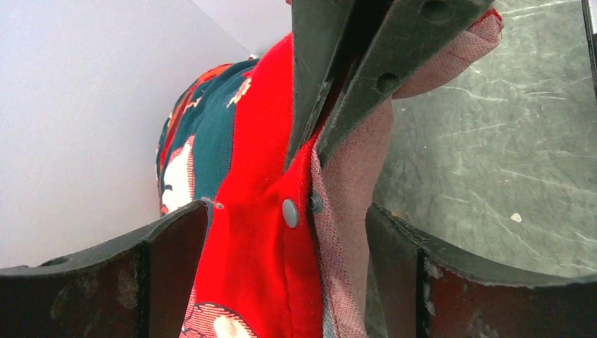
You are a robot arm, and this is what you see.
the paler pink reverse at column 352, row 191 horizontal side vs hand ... Right
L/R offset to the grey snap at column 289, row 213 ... 0.2 centimeters to the right
